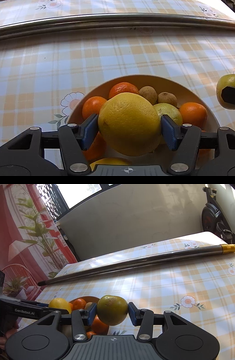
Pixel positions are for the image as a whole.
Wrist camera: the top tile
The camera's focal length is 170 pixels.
Measure the width of the yellow lemon at (130, 123) from the image. Report lengths in cm. Answer: approx. 4.7 cm
